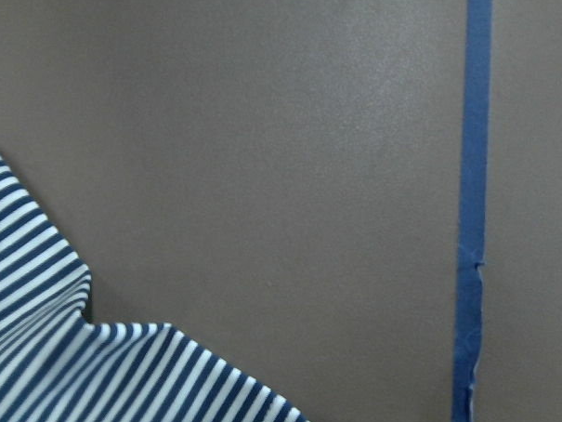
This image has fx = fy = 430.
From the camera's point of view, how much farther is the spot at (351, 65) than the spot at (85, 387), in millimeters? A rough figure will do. By about 26 mm.
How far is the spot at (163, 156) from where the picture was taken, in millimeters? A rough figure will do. It's 171 mm away.
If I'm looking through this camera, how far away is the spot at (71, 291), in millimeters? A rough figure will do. Roughly 159 mm.
